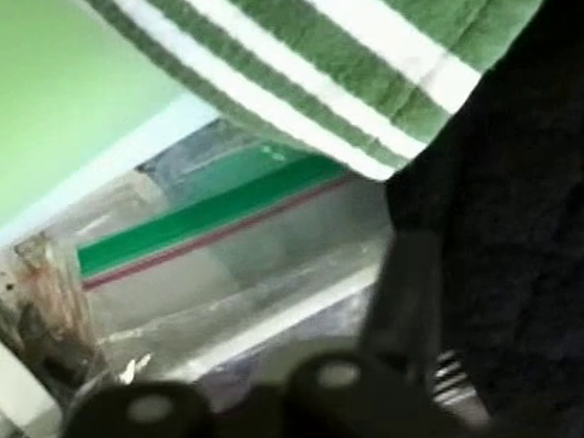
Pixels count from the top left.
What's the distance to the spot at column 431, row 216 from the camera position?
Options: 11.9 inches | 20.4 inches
11.9 inches
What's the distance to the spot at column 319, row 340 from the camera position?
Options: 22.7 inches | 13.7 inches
13.7 inches
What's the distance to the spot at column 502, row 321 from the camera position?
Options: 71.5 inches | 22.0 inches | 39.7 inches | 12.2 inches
12.2 inches
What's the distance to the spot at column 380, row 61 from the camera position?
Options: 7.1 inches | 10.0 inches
10.0 inches
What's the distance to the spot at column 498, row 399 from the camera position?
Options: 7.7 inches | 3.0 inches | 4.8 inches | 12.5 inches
12.5 inches
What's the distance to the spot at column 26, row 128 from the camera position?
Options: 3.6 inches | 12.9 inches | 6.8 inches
12.9 inches
